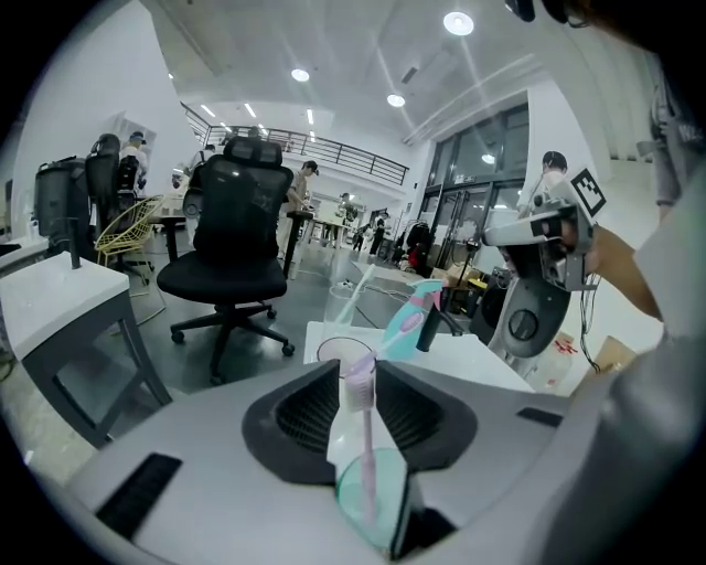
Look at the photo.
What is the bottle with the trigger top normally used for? Spraying liquid.
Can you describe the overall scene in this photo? This is a wide fisheye view of a large, bright indoor workspace with white walls, ceiling lights and an upper level with a railing. Several people are standing around in the background, and there are chairs and tables across the floor. In the foreground, a gripper is in front of a small white table with a spray bottle on it.
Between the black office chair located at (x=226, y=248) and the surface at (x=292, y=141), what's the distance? 5.98m
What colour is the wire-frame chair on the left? The wire-frame chair is yellow.
